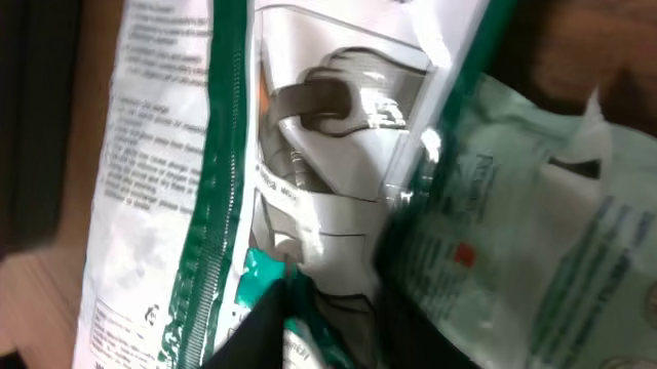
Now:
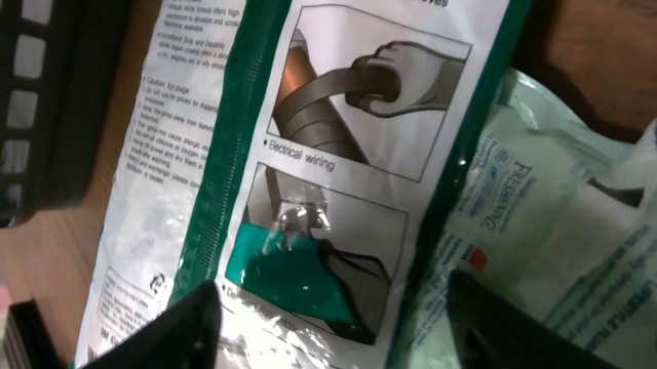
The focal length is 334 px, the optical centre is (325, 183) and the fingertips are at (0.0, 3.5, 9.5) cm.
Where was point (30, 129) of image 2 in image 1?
out of view
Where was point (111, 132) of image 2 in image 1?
[75, 169]
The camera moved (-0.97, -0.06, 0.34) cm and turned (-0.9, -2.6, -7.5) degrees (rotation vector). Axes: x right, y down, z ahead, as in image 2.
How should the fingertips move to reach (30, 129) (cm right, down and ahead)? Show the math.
In image 1: out of view, so can't triangulate
Estimated depth ≈ 23.1 cm
Right of the camera ≈ -20.7 cm
Down from the camera ≈ -3.7 cm
Offset = (right, down, depth) - fingertips = (-20.7, -3.7, 23.1) - (0.0, 3.5, 9.5) = (-20.7, -7.2, 13.6) cm
Is that point where the fingertips would close? no
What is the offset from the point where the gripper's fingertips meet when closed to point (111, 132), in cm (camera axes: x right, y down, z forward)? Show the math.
In image 1: (75, 169)
Lens distortion: small
With the camera's turn undone = (75, 169) rotated by (0.9, 2.6, 7.5) degrees = (102, 134)
Disparity in x = 102 - 111 = -9 px, too small to triangulate
Estimated depth ≈ 26.2 cm
Right of the camera ≈ -17.0 cm
Down from the camera ≈ -4.0 cm
Offset = (right, down, depth) - fingertips = (-17.0, -4.0, 26.2) - (0.0, 3.5, 9.5) = (-17.0, -7.5, 16.7) cm
Is that point where the fingertips would close? no
